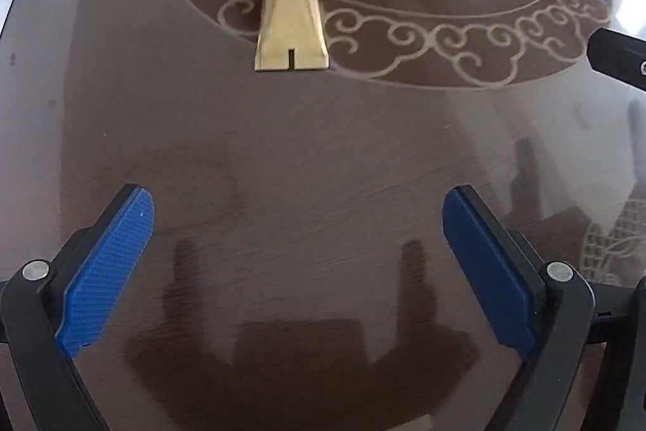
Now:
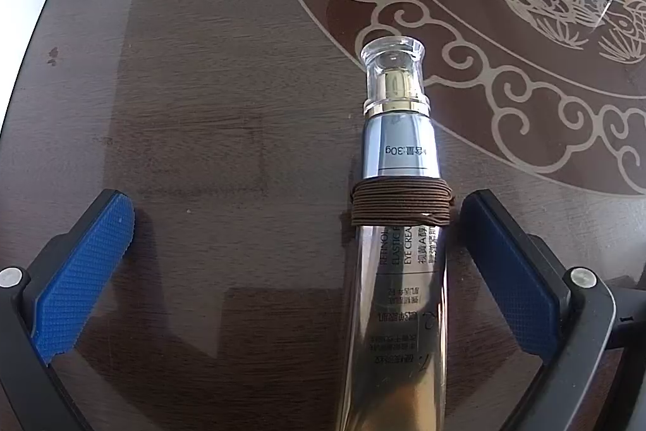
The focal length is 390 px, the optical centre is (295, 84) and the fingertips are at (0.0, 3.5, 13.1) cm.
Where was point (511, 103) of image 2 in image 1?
[341, 33]
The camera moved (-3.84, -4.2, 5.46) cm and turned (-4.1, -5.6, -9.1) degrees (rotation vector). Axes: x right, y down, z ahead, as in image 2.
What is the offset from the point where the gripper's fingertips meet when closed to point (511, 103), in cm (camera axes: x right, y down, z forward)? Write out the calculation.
Match in image 1: (341, 33)
Lens distortion: too large to triangulate
Depth: about 14.0 cm
Right of the camera: about 8.7 cm
Down from the camera: about 0.8 cm
From the fingertips = (right, down, depth) - fingertips = (8.7, 0.8, 14.0) - (0.0, 3.5, 13.1) = (8.7, -2.7, 0.9) cm
Would closing now pinch that exact spot? no
